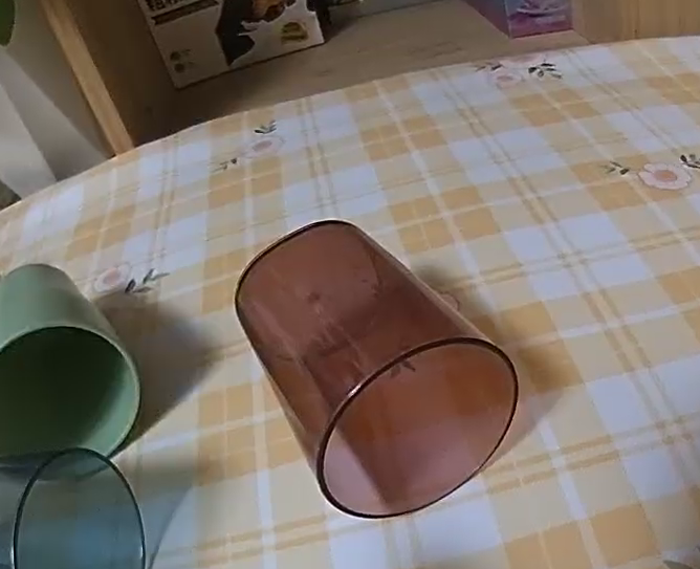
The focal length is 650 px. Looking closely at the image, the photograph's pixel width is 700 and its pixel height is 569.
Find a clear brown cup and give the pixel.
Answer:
[377,371]

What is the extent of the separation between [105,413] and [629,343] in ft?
0.735

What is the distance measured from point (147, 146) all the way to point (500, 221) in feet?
0.989

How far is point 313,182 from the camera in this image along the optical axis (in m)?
0.393

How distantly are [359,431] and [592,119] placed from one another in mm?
300

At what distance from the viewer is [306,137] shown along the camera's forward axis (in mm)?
447

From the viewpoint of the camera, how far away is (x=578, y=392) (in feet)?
0.755

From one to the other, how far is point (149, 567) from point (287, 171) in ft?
0.880

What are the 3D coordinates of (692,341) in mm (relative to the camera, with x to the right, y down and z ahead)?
(138, 17, 237)

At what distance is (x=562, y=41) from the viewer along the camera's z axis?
561 millimetres

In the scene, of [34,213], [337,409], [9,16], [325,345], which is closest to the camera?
[337,409]

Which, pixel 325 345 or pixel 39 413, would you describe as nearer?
pixel 325 345

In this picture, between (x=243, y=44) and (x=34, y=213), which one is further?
(x=243, y=44)

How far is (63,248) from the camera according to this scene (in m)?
0.419

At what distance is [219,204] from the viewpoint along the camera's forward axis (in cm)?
40.2

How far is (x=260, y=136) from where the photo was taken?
1.531ft

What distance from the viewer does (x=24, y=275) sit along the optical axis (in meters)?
0.293

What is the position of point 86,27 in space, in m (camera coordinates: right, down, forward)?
(-0.198, -0.208, 0.447)
